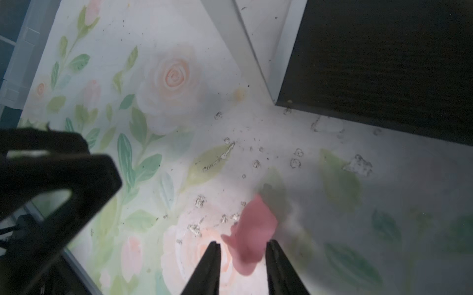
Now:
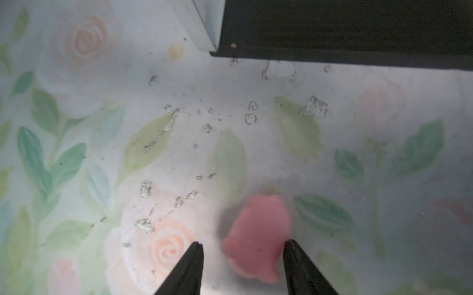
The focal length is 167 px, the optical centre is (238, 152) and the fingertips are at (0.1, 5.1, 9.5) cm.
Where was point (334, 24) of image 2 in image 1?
[390, 95]
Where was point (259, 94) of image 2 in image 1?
[306, 143]
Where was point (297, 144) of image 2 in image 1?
[335, 196]
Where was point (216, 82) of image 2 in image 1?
[269, 126]
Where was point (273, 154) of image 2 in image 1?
[311, 199]
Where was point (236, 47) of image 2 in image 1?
[292, 102]
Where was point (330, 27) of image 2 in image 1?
[385, 97]
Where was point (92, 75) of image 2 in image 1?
[174, 103]
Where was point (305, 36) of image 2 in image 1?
[358, 103]
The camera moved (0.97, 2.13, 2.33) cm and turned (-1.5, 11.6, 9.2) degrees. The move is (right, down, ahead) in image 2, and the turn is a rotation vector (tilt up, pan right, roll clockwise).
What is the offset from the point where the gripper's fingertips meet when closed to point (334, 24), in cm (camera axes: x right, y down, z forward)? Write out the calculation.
Match in image 1: (390, 95)
Lens distortion: small
With the camera's turn undone = (390, 95) rotated by (1.5, -11.6, -9.2) degrees = (329, 80)
Shift in y = 80 − 24 = 56 px
Pixels from centre = 80 − 152 = -72 px
Depth = (focal length × move down − pixels from centre × move ahead) ÷ shift = (167 × 2.13 − (-72) × 2.33) ÷ 56 = (355.71 − (-167.76)) ÷ 56 = 523.47 ÷ 56 = 9.3 cm
Right of the camera ≈ 5.4 cm
Down from the camera ≈ -6.8 cm
From the fingertips = (right, down, depth) − fingertips = (5.4, -6.8, 9.3) − (0.1, 5.1, 9.5) = (5.3, -11.9, -0.2) cm
If I closed now, would that point be between the fingertips? no
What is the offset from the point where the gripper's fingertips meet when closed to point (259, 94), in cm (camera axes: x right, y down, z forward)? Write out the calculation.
Match in image 1: (306, 143)
Lens distortion: small, but non-square pixels can throw off triangulation
Depth by eye ≈ 11.5 cm
Right of the camera ≈ 1.5 cm
Down from the camera ≈ -3.7 cm
From the fingertips = (right, down, depth) − fingertips = (1.5, -3.7, 11.5) − (0.1, 5.1, 9.5) = (1.4, -8.8, 2.0) cm
If I closed now, would that point be between the fingertips? no
